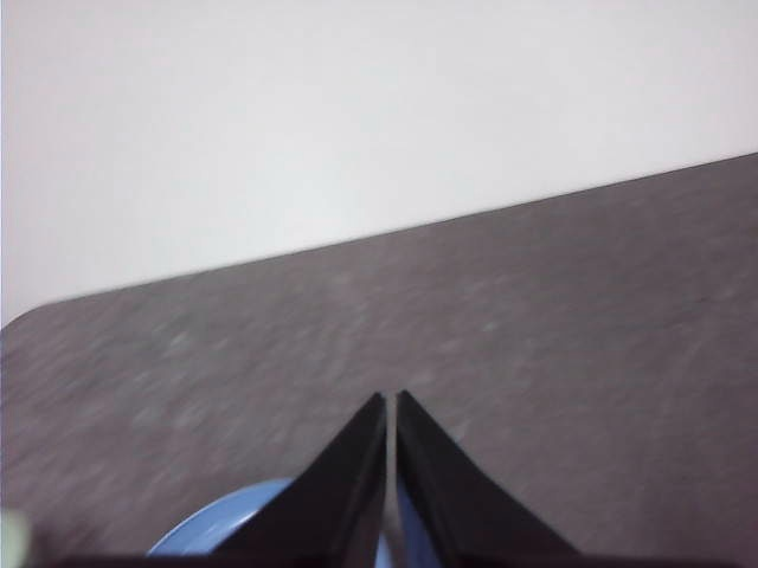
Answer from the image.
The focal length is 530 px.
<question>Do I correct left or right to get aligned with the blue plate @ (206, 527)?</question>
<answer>Left.</answer>
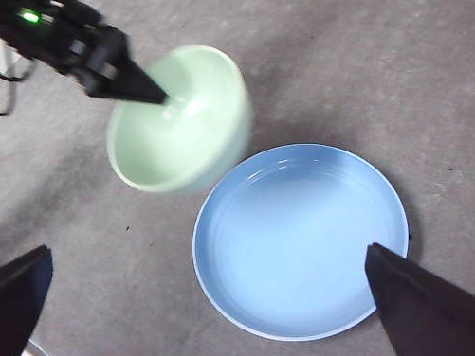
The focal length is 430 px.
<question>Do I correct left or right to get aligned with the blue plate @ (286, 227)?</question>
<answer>Right.</answer>
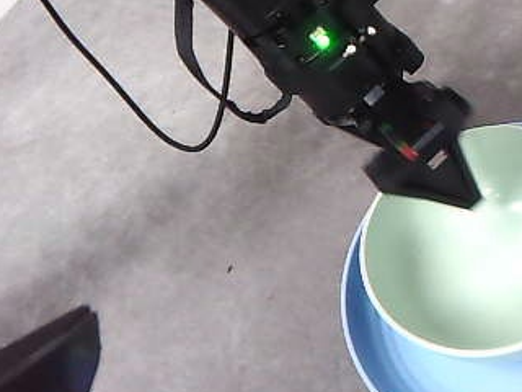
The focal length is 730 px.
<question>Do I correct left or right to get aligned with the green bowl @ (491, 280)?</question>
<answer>Right.</answer>
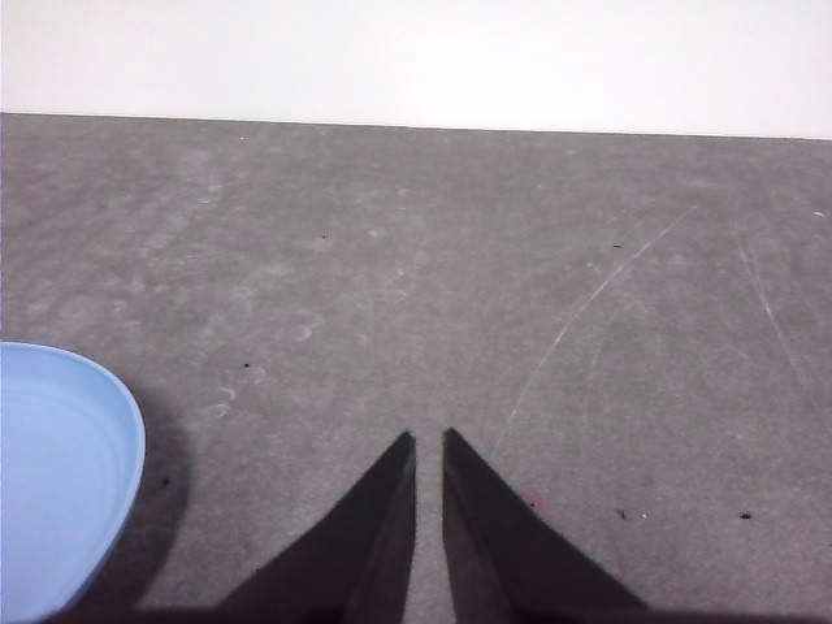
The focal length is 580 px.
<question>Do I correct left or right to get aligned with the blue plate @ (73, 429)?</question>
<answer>Left.</answer>
